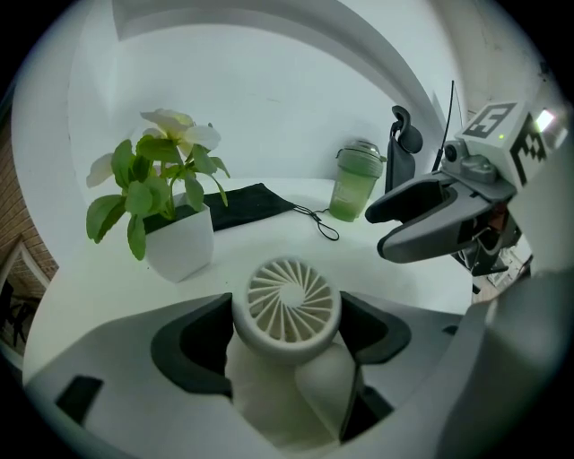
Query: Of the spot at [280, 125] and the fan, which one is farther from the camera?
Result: spot at [280, 125]
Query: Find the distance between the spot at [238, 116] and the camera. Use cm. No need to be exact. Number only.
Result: 36
